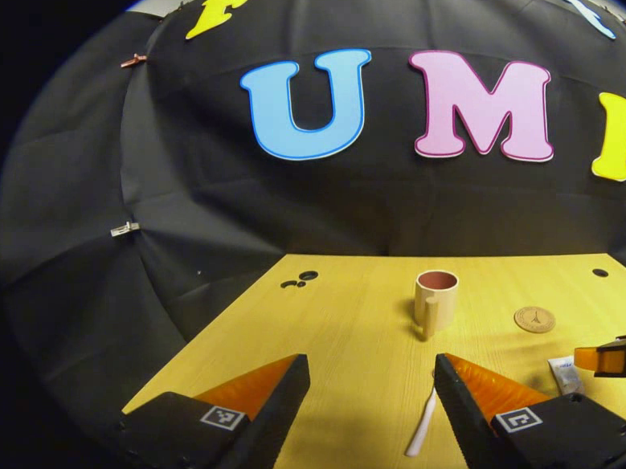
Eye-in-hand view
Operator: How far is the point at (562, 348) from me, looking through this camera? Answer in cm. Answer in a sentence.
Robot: From the lens, the point at (562, 348) is about 23.6 cm away.
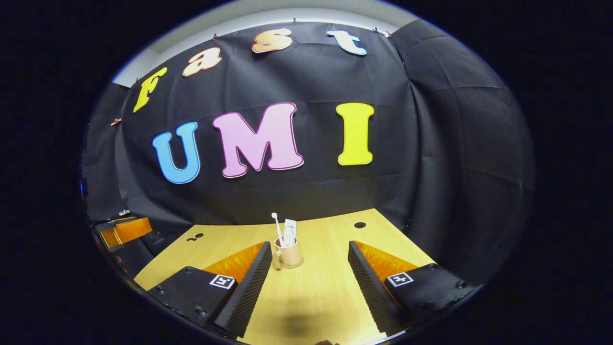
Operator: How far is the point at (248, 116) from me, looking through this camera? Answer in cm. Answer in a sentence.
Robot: From the lens, the point at (248, 116) is about 55.6 cm away.
